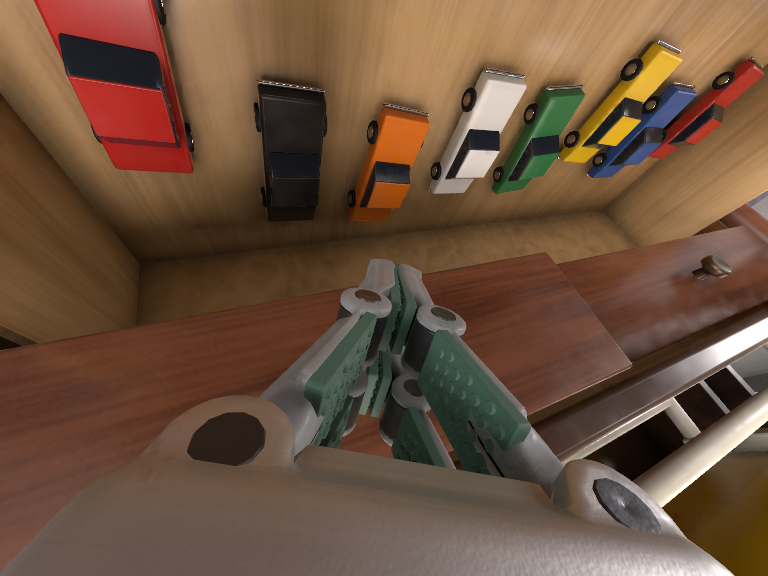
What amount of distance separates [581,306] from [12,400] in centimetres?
36.0

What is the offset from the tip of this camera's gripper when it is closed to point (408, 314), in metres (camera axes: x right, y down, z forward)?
(0.009, -0.008, -0.035)

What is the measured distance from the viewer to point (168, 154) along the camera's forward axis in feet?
0.749

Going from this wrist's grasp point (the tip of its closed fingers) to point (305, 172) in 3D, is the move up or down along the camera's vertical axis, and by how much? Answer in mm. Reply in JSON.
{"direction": "up", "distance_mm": 127}

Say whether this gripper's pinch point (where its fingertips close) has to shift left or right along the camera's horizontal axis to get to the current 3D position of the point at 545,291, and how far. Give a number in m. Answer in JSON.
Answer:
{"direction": "right", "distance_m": 0.140}

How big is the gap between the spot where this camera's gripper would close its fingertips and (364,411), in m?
0.038

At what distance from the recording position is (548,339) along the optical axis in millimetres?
216

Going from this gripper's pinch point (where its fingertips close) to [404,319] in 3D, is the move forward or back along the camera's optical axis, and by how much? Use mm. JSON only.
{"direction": "back", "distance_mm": 34}

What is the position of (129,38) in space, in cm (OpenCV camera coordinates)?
(-15.3, -15.0, 16.9)

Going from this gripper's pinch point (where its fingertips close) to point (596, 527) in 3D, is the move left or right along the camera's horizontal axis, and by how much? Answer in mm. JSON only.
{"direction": "right", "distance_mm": 28}

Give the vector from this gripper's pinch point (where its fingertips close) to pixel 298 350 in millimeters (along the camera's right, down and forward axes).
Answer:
(-51, 21, 41)

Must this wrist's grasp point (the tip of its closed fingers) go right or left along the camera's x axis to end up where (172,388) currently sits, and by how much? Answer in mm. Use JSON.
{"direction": "left", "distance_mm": 108}

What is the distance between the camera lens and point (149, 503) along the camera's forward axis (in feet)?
0.083

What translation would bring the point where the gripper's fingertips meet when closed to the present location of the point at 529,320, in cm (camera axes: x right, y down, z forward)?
(11.5, 0.9, 9.4)

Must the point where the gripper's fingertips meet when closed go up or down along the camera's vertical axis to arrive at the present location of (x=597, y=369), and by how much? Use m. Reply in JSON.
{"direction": "down", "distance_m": 0.045}

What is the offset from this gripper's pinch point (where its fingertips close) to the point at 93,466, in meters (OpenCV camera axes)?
(-0.126, 0.061, -0.006)

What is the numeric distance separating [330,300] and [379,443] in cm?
9.2

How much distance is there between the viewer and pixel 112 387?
139mm

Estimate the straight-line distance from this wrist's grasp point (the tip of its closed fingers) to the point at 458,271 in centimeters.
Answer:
12.5
